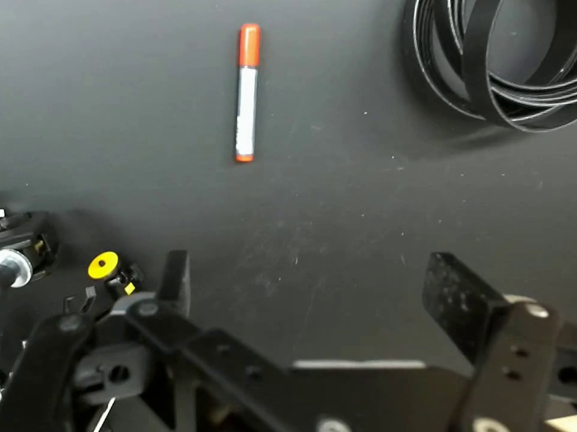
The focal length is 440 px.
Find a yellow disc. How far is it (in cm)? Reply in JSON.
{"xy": [103, 265], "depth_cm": 45.8}
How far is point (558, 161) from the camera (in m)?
0.503
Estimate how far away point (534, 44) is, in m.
0.441
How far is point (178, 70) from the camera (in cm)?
42.9
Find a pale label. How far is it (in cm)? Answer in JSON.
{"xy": [246, 111], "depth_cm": 43.4}
